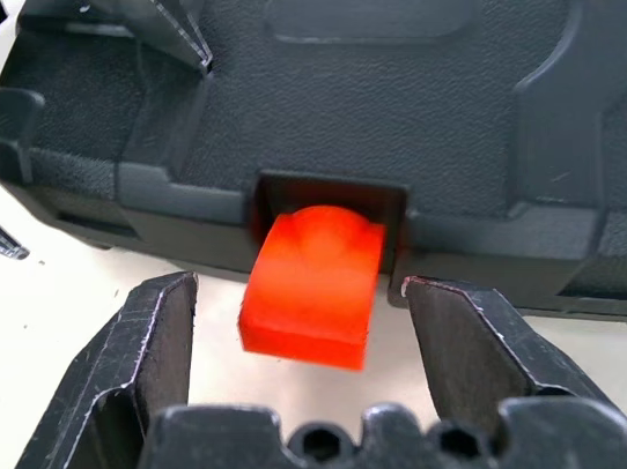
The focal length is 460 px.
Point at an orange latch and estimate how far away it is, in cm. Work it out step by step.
Location: (314, 290)
Edge pixels: (298, 360), (326, 204)
Span in the image = √((326 − 298)² + (360 − 204)²) = 158 px
True span ≈ 3.8 cm
Distance = focal length × true span / span in the image = 460 × 3.8 / 158 = 11.1 cm
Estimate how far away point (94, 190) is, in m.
0.126
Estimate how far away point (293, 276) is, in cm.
10.4
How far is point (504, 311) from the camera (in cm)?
7.7
